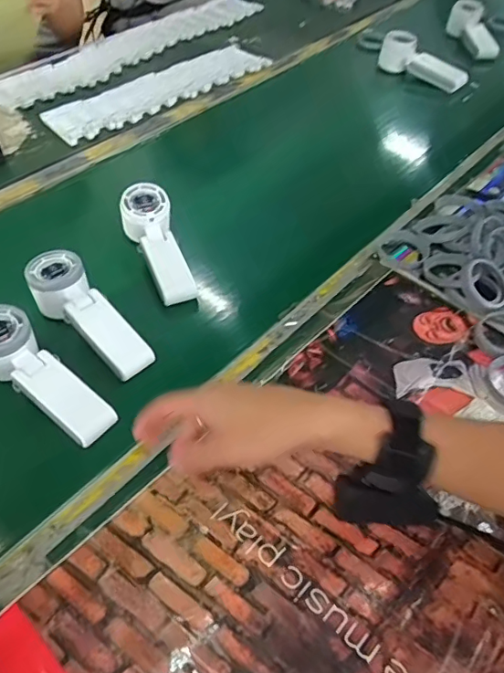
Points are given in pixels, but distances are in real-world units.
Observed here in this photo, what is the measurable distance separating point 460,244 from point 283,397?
36.7 centimetres

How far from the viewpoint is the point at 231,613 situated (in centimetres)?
36.2

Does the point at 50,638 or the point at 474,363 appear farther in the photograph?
the point at 474,363

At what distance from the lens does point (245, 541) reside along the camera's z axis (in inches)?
15.62

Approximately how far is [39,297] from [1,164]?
314mm

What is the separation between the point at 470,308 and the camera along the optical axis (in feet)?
1.851

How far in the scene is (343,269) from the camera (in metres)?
0.614

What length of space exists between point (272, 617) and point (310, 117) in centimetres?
147.4

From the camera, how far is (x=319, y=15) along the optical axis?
1205 mm

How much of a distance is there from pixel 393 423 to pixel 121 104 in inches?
28.97

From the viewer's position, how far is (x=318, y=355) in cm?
52.2

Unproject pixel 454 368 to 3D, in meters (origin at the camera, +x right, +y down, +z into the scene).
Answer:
(0.199, 0.033, 0.522)

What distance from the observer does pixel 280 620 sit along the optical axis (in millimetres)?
362

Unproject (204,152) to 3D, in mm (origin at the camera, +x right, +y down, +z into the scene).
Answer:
(-175, -656, 1856)

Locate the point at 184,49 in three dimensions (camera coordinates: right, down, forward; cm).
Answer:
(-13.3, -55.6, 101.5)

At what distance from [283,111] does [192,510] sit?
4.853 ft

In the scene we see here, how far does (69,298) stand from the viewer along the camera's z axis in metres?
0.522

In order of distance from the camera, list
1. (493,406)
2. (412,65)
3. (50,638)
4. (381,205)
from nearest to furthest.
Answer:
(50,638), (493,406), (412,65), (381,205)

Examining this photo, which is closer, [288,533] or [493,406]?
[288,533]

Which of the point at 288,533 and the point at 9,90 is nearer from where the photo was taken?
the point at 288,533

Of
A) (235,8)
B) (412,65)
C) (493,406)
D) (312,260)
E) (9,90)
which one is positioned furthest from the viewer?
(312,260)

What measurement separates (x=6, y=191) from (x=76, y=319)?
29.3cm

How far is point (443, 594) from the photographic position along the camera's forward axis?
1.250 ft
